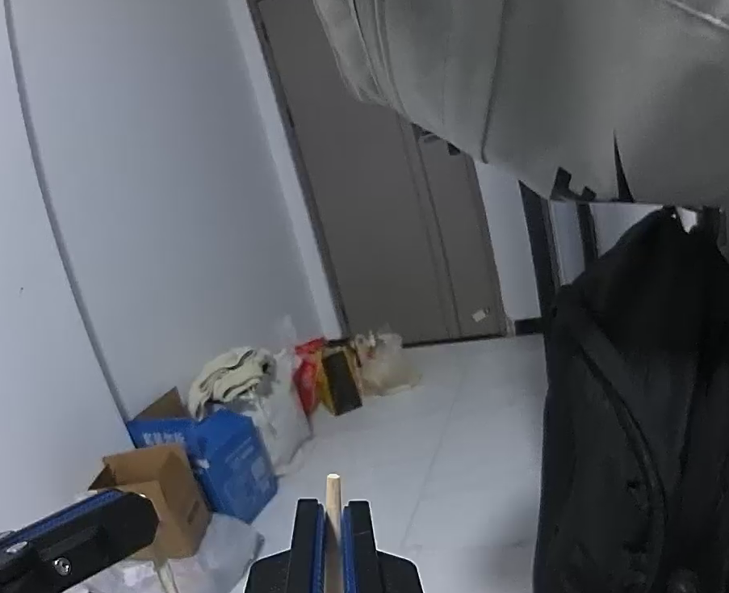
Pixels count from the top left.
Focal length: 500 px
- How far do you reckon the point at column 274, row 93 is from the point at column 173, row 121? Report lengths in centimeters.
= 72.5
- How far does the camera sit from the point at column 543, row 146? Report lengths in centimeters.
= 19.3
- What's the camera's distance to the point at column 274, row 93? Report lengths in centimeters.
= 229.0
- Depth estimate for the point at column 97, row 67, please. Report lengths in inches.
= 53.5
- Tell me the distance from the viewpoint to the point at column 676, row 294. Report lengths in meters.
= 0.243
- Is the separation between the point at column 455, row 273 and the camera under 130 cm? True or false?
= false
